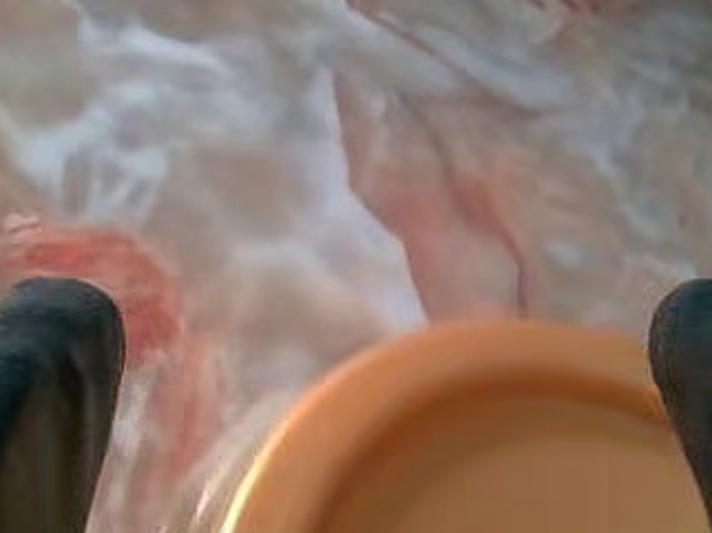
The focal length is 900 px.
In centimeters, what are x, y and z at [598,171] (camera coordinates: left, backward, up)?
(-7.9, -29.5, 3.1)

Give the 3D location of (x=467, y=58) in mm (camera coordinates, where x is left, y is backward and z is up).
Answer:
(-38, -306, 71)

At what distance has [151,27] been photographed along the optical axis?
23.7 cm

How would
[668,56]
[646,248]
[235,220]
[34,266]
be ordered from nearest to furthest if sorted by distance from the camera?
[34,266], [235,220], [646,248], [668,56]

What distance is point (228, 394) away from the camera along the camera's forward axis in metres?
0.17

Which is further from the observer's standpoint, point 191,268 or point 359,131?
point 359,131

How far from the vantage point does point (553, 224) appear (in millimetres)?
262

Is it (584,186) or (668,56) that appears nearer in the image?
(584,186)

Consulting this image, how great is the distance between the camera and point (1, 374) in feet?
0.24

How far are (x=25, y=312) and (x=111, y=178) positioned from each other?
4.43 inches

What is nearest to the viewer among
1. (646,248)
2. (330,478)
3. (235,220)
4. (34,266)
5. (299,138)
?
(330,478)

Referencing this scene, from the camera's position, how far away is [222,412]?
0.550ft

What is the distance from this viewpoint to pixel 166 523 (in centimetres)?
14.7

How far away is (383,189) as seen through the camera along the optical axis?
9.34 inches

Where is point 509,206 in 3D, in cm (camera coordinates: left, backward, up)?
(-4.4, -25.8, 1.7)

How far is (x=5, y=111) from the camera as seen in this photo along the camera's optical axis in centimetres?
19.3

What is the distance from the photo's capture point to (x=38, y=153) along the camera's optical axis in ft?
0.62

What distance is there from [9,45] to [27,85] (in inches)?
0.55

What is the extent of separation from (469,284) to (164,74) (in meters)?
0.09

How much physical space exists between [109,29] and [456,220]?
104 millimetres

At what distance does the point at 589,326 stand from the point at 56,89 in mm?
146

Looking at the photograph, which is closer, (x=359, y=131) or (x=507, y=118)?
(x=359, y=131)

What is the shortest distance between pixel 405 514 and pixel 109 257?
9.5 centimetres
